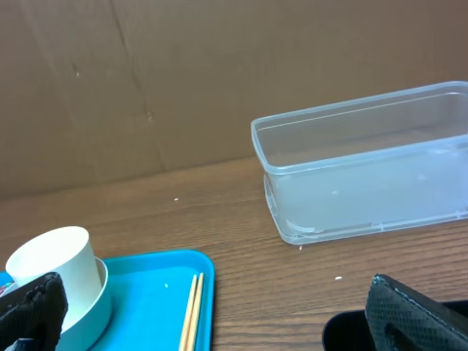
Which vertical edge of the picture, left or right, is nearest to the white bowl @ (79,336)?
left
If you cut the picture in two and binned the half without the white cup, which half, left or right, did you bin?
right
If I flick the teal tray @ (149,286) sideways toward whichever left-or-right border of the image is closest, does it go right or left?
left
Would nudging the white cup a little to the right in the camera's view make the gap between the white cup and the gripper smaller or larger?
smaller
